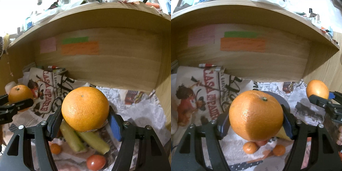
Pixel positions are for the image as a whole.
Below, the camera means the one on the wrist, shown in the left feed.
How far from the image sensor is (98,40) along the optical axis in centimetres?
31.8

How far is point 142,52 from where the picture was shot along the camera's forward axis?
0.880 feet

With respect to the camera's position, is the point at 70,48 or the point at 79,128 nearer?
the point at 79,128

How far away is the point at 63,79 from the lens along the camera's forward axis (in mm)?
370

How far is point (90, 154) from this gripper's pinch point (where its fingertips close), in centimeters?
15.1

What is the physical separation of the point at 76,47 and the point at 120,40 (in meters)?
0.21

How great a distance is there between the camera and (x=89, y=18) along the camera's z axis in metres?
0.17

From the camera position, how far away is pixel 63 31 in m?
0.31

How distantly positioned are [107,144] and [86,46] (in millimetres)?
386

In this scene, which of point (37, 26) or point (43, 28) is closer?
point (37, 26)

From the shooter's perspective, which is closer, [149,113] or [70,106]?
[70,106]

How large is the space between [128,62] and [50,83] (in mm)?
380

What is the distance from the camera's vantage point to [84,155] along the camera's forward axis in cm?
16.0

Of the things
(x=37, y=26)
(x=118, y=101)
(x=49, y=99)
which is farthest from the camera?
(x=49, y=99)

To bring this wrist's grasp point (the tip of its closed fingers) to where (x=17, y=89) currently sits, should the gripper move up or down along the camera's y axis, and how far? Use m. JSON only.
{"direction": "up", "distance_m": 0.032}

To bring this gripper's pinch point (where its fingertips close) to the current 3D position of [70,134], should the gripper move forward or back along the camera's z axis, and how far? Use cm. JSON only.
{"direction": "forward", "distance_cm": 5.8}

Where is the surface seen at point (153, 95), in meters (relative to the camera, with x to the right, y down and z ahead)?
(0.343, 0.045, 0.299)

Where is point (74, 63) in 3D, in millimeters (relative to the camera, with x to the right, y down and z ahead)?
(-59, -116, 417)

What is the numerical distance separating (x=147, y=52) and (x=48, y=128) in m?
0.41

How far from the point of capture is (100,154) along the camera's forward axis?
0.516 ft

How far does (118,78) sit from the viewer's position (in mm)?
370

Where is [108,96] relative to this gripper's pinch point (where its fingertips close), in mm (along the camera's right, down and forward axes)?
(118, 17, 271)

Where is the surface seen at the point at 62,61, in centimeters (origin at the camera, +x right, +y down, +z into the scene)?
(-12.8, -13.8, 43.2)

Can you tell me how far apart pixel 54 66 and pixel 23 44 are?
280mm

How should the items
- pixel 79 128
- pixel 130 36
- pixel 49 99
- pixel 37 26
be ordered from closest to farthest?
1. pixel 79 128
2. pixel 37 26
3. pixel 130 36
4. pixel 49 99

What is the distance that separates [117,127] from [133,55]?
334 millimetres

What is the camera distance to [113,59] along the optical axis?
1.106 feet
